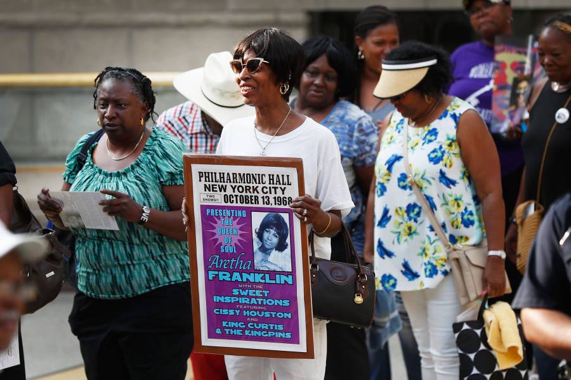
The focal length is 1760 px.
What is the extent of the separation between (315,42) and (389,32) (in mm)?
1340

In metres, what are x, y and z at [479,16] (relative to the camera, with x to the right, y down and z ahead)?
(1.41, -1.26, 12.77)

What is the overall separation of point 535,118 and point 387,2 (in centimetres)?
1127

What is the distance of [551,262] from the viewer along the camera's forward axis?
5148 millimetres

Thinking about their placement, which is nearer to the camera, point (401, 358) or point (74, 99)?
point (401, 358)

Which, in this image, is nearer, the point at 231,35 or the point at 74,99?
the point at 74,99

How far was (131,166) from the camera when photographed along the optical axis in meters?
8.28

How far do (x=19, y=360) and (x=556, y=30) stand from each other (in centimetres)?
408

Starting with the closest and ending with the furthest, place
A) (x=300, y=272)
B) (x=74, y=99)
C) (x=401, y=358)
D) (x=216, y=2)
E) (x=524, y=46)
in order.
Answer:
(x=300, y=272) < (x=524, y=46) < (x=401, y=358) < (x=74, y=99) < (x=216, y=2)

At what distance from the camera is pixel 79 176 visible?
8531mm

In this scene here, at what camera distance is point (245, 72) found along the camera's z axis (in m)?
7.36

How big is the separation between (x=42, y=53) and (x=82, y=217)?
1396 centimetres

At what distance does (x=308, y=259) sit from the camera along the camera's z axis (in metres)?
7.02

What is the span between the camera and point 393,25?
12.2m

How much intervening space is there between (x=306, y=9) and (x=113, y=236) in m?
13.5

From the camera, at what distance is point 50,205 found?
8172 millimetres

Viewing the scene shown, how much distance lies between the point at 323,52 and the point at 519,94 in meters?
1.42

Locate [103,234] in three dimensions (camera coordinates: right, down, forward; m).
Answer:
(-0.85, 0.21, 8.23)

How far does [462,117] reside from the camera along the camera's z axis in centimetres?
929

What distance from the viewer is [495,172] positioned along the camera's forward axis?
9203 millimetres

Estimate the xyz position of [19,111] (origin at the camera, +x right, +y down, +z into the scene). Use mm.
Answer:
(-2688, -790, 17812)

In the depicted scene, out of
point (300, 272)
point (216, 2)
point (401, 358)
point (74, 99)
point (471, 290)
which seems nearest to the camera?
point (300, 272)

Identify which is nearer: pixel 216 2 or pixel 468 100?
pixel 468 100
